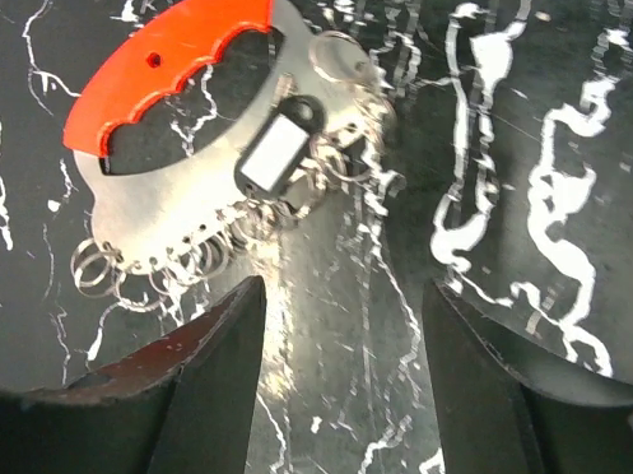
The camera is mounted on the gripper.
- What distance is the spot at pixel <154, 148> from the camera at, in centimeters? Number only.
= 22.8
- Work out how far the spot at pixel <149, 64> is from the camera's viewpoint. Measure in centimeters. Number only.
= 21.7
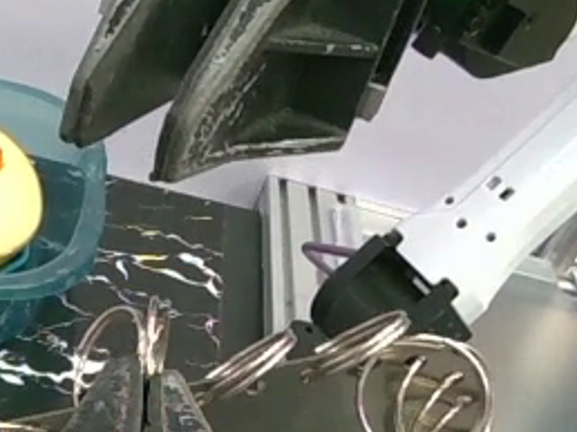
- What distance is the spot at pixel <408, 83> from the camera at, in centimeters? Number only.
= 82.4
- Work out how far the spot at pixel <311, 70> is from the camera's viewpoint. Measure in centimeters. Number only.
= 21.4
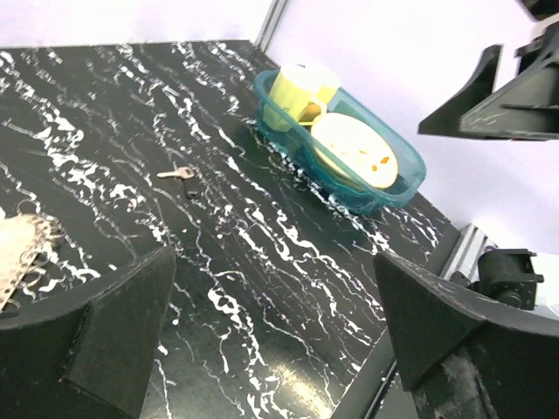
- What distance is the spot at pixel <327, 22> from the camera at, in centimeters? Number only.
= 83.5
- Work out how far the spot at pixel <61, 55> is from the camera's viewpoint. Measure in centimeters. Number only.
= 56.7
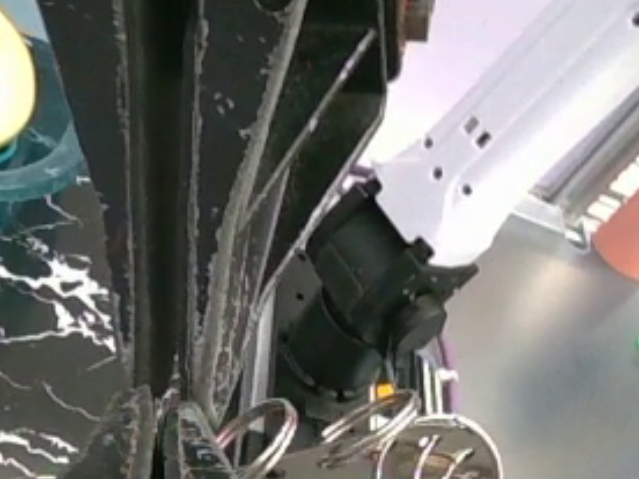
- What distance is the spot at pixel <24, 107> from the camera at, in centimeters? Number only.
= 59.0
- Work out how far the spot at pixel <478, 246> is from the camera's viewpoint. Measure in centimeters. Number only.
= 51.8
